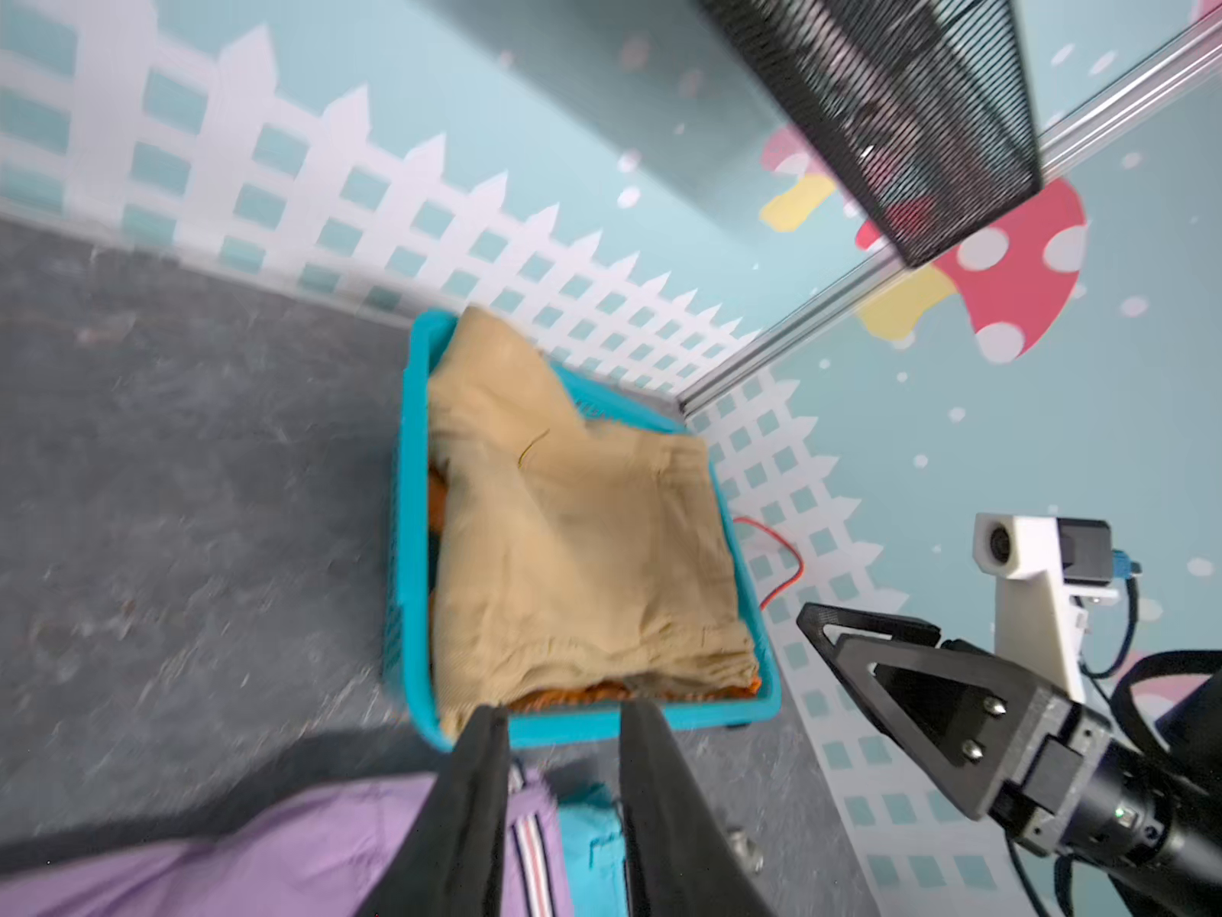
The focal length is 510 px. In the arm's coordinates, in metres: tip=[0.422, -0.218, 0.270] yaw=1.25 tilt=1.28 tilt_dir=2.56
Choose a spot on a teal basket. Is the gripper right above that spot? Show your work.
Teal basket: pixel (577, 724)
Spot straight below the gripper: (223, 846)
Error right in the image: about 0.146 m
Error up in the image: about 0.056 m
Image right, in the arm's axes = (cos(yaw), sin(yaw)) = (cos(1.25), sin(1.25)) = (0.315, 0.949)
Image up, in the arm's axes = (-sin(yaw), cos(yaw)) = (-0.949, 0.315)
Move = error right * image right + error up * image up = 0.146 * (0.315, 0.949) + 0.056 * (-0.949, 0.315) = (-0.007, 0.156) m
Target = tip + move = (0.422, -0.218) + (-0.007, 0.156) = (0.415, -0.062) m
Distance to move = sqrt((-0.007)^2 + 0.156^2) = 0.156 m
Lined up (within 0.02 m)? 0.156 >= 0.02, so no
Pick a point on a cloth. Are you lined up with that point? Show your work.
Cloth: pixel (587, 590)
Spot straight below the gripper: (223, 846)
Error right in the image: about 0.173 m
Error up in the image: about 0.147 m
Image right, in the arm's axes = (cos(yaw), sin(yaw)) = (cos(1.25), sin(1.25)) = (0.315, 0.949)
Image up, in the arm's axes = (-sin(yaw), cos(yaw)) = (-0.949, 0.315)
Move = error right * image right + error up * image up = 0.173 * (0.315, 0.949) + 0.147 * (-0.949, 0.315) = (-0.085, 0.210) m
Target = tip + move = (0.422, -0.218) + (-0.085, 0.210) = (0.337, -0.008) m
Distance to move = sqrt((-0.085)^2 + 0.210^2) = 0.227 m
Lined up (within 0.02 m)? 0.227 >= 0.02, so no
